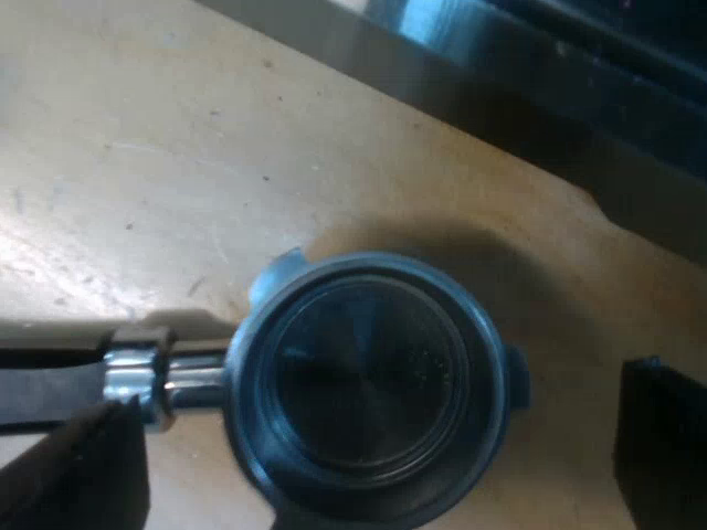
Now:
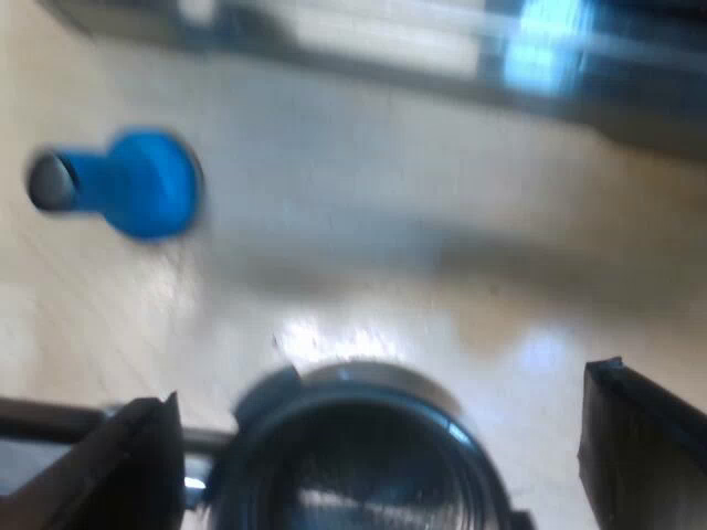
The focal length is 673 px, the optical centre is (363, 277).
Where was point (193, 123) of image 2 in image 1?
out of view
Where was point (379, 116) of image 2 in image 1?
[226, 64]
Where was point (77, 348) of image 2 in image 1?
out of view
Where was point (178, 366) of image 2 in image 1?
out of view
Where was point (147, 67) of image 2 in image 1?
out of view
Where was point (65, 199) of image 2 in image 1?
out of view
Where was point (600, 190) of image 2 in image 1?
[555, 266]
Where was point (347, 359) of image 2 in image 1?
hidden
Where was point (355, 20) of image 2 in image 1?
out of view
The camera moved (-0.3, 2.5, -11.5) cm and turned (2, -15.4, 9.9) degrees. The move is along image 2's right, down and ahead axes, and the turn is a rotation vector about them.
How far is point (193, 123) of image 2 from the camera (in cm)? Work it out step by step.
In image 1: out of view, so can't triangulate
Depth ≈ 31.0 cm
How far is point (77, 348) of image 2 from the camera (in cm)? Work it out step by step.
In image 1: out of view, so can't triangulate
Depth ≈ 34.3 cm
